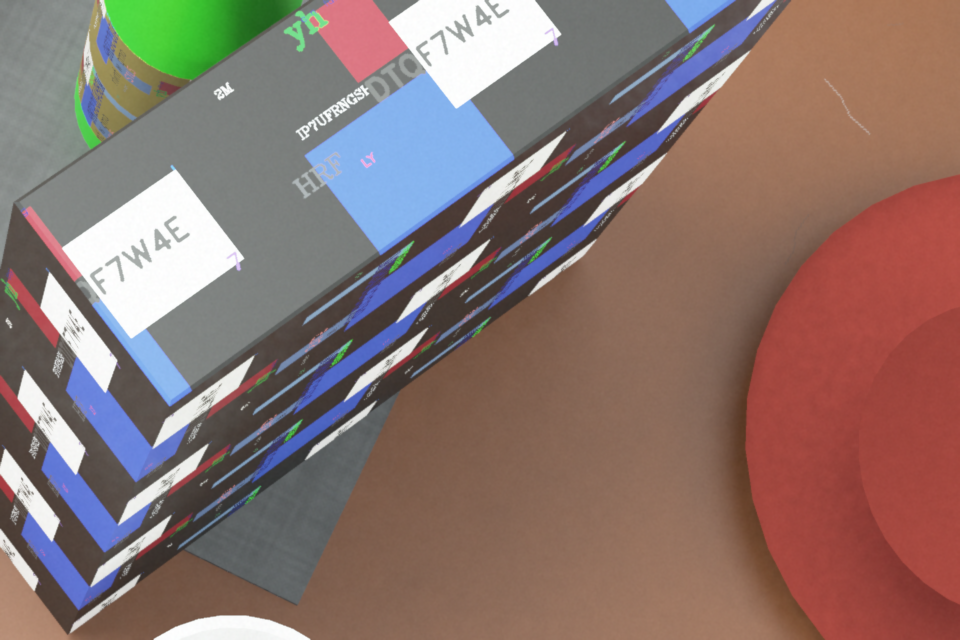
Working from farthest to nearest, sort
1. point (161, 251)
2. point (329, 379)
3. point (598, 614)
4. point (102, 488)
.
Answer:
point (598, 614) → point (329, 379) → point (102, 488) → point (161, 251)

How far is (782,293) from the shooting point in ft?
3.30

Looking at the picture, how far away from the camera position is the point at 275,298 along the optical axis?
674mm

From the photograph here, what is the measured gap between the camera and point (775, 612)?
0.98 meters

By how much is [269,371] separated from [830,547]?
29.8cm

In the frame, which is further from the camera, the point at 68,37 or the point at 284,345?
the point at 68,37

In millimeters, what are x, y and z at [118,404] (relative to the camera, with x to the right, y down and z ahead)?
(-76, 18, 703)

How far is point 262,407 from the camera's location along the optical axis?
776 millimetres

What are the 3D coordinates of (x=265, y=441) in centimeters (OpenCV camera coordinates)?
(-5.4, 3.1, 84.5)

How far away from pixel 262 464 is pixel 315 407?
0.04 m

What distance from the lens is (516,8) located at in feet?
2.30

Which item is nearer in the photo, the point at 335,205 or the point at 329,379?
the point at 335,205

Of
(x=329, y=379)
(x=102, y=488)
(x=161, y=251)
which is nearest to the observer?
(x=161, y=251)

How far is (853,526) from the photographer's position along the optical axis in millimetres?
984

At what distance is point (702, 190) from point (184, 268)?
1.188 feet

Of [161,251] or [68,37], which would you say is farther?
[68,37]

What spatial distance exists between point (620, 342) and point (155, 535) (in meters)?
0.19

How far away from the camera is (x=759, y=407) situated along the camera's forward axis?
0.98m

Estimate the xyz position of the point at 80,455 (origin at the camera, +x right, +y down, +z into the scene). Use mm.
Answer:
(-92, 31, 769)

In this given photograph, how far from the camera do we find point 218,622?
2.754 ft

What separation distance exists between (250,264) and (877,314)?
366 mm

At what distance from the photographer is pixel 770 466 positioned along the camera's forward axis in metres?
0.98

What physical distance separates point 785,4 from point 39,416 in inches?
7.88
